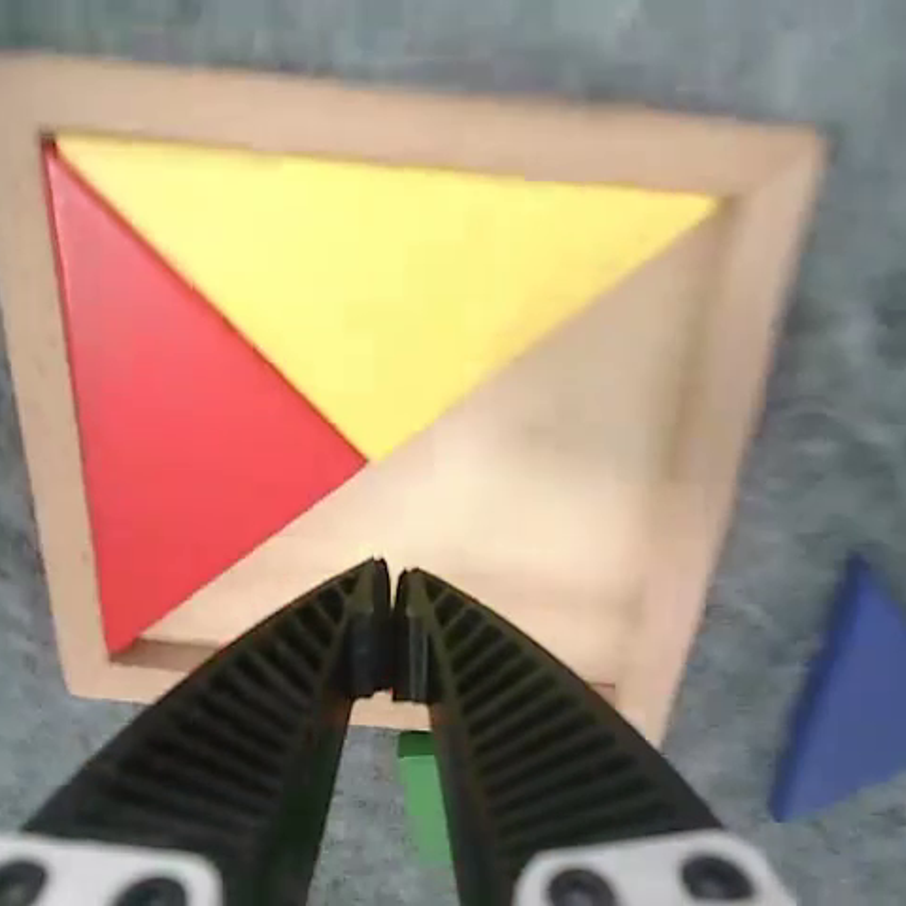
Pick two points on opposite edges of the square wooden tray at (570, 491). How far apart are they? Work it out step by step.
Real span ≈ 13.0 cm
Edges: (12, 371), (748, 433)
Span in the image = sqrt((748 - 12)^2 + (433 - 371)^2) = 739 px
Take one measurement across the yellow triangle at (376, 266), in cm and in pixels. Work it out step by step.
Real span ≈ 4.9 cm
Edges: (358, 449), (386, 167)
Span in the image = sqrt((386 - 358)^2 + (449 - 167)^2) = 283 px
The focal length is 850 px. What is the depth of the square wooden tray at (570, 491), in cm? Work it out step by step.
Distance from the camera = focal length * real span / span in the image = 850 * 13.0 / 739 = 15.0 cm
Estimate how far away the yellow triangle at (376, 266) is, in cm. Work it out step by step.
Distance from the camera = focal length * real span / span in the image = 850 * 4.9 / 283 = 14.7 cm
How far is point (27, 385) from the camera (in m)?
0.149
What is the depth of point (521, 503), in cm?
16.2
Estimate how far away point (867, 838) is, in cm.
20.3
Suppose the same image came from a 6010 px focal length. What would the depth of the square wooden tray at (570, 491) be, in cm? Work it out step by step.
Distance from the camera = focal length * real span / span in the image = 6010 * 13.0 / 739 = 105.7 cm
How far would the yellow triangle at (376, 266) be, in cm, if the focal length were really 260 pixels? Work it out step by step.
Distance from the camera = focal length * real span / span in the image = 260 * 4.9 / 283 = 4.5 cm
